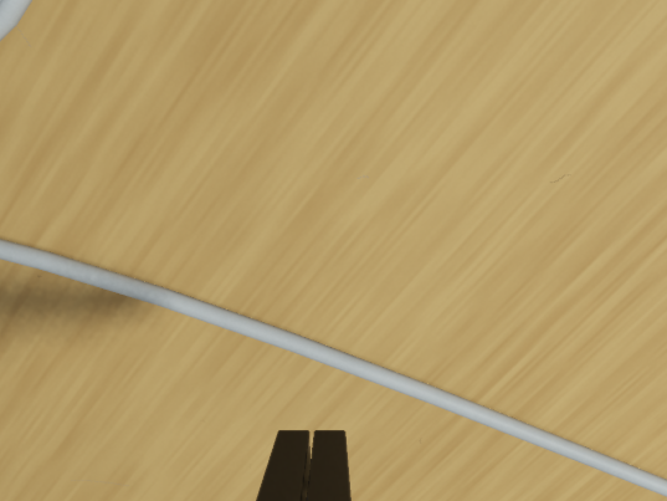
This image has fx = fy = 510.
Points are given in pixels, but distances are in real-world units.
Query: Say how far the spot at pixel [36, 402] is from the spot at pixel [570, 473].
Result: 22.3 centimeters.
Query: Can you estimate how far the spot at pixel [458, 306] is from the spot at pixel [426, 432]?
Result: 5.7 centimeters.
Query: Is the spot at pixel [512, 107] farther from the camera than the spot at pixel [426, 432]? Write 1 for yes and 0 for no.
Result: 0
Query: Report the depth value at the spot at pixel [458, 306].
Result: 19.0 centimeters.
